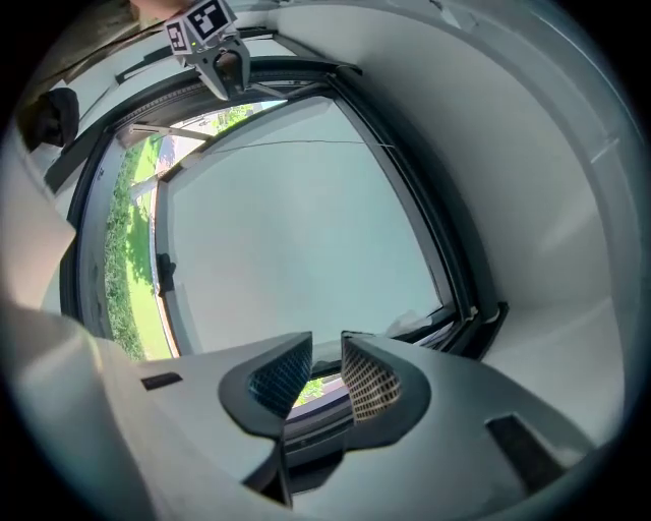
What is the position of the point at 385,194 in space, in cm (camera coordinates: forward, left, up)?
(38.0, -15.6, 16.8)

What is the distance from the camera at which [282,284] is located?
0.366 metres

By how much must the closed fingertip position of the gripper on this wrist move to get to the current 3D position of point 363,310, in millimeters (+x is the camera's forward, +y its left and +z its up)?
(240, -94, -72)

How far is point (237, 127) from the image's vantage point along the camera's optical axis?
40.4 centimetres

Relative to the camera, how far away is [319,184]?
1.284 feet

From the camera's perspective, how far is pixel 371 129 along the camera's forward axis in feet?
1.045

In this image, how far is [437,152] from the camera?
1.021 feet

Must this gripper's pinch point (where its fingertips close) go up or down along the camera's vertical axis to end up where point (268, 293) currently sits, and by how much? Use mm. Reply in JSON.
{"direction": "down", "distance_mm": 36}

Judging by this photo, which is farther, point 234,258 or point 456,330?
point 234,258

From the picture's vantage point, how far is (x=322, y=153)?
0.403 metres

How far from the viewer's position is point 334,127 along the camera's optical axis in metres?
0.413

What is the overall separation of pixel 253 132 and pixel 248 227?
0.367 meters

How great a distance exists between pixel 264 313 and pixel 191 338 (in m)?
0.297

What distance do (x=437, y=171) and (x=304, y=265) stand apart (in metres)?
0.374

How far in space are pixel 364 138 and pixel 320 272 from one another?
1.366 ft

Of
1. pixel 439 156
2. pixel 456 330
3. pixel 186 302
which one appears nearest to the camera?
pixel 456 330

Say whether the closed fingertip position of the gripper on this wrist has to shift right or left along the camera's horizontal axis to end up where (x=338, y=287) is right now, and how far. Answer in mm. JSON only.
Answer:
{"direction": "right", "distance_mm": 34}

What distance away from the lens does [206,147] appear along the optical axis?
1.343 feet

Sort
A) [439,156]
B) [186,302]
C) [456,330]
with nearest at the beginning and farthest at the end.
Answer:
[456,330], [439,156], [186,302]

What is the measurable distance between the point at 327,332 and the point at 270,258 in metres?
0.228

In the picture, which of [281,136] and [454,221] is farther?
[281,136]

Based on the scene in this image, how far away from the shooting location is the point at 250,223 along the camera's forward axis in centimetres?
38.9

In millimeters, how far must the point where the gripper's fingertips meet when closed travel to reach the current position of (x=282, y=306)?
280

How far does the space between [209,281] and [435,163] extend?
0.655 metres

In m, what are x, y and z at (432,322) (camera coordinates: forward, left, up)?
(0.296, -0.243, -0.147)

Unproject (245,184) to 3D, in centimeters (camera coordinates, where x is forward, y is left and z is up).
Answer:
(40.5, 24.3, 21.9)

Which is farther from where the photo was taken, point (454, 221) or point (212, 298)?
point (212, 298)
